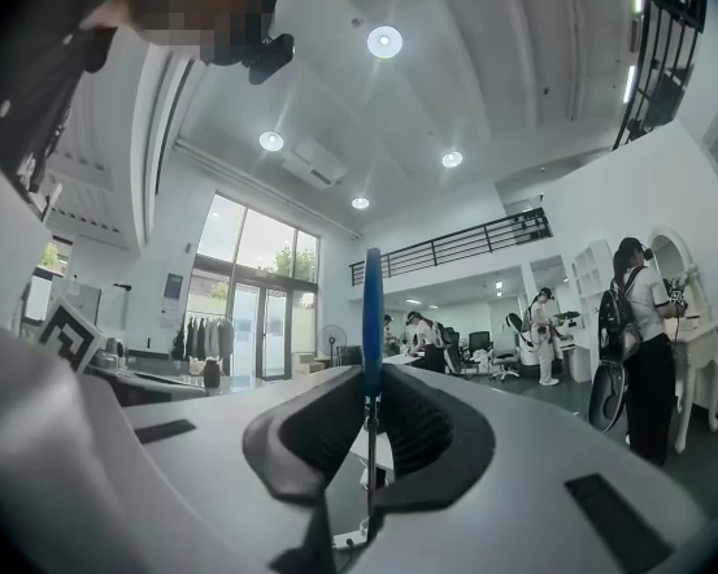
### depth of the surface at (388,149)
[A] 9.03 metres
[B] 17.76 metres
[C] 4.59 metres
[D] 34.93 metres
[C] 4.59 metres

### Which of the surface at (497,198) or the surface at (317,272) is the shorter distance from the camera?
[A] the surface at (317,272)
[B] the surface at (497,198)
[B] the surface at (497,198)

### How far is the surface at (497,198) from the surface at (317,272)?
[A] 1.91 metres
[B] 10.48 metres
[C] 3.36 metres
[D] 5.94 metres
[D] 5.94 metres

### Pick the nearer of the surface at (438,188) and the surface at (396,209).
[A] the surface at (396,209)
[B] the surface at (438,188)
[B] the surface at (438,188)

